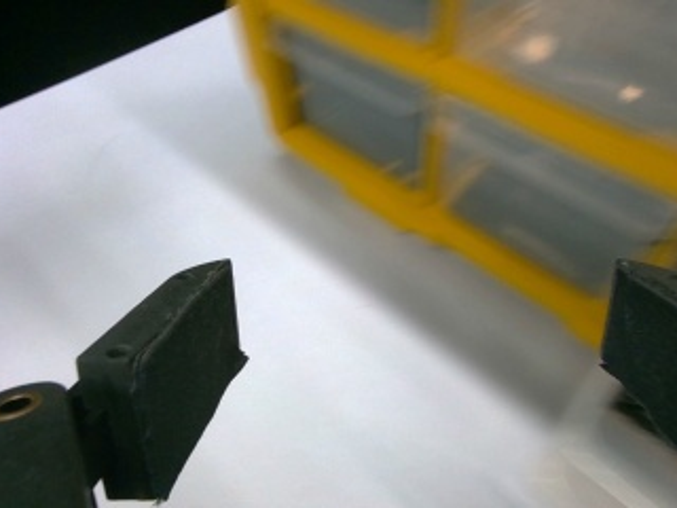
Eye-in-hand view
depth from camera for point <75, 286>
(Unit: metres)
Approximately 0.296 m

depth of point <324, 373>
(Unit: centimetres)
Approximately 24.2 cm

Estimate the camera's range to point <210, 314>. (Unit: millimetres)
Approximately 88 mm

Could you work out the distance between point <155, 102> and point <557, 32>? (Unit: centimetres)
Approximately 34.6 cm

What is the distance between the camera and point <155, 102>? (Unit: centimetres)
Approximately 40.8 cm

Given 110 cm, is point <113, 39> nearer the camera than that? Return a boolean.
True

